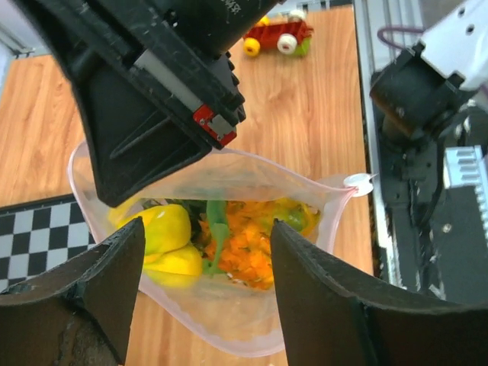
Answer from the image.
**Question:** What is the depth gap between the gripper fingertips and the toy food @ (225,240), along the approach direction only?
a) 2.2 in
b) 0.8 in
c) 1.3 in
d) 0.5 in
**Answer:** a)

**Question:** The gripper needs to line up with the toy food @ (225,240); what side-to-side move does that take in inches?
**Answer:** right: 0.5 in

